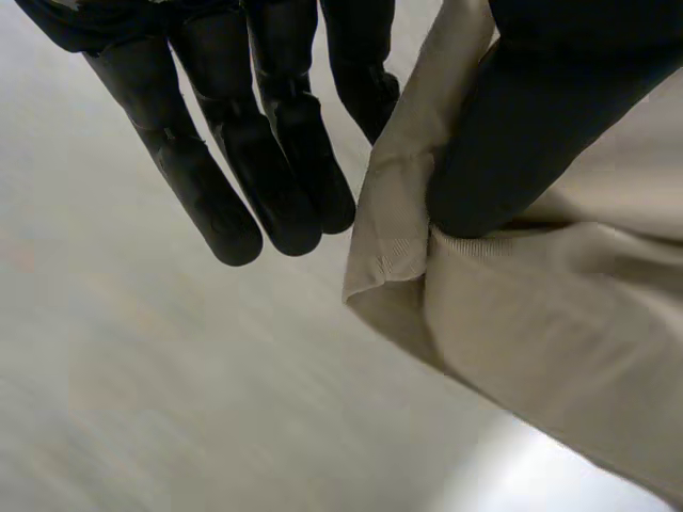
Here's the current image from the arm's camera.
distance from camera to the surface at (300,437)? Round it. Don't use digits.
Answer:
fifty-one centimetres
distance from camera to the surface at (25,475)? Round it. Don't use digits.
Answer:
forty-four centimetres
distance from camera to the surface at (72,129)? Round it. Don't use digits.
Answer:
forty-eight centimetres
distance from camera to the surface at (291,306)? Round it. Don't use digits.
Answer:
fifty-two centimetres
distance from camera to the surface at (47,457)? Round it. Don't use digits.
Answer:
forty-five centimetres
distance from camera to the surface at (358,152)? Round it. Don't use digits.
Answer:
fifty-four centimetres
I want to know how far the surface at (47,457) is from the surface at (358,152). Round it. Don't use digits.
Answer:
fifty centimetres
